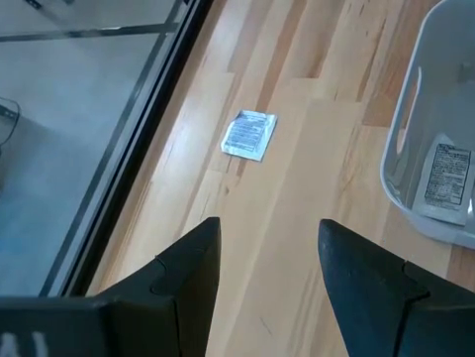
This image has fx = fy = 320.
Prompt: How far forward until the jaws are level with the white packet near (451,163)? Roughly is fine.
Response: approx. 12 centimetres

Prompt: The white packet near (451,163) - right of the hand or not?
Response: yes

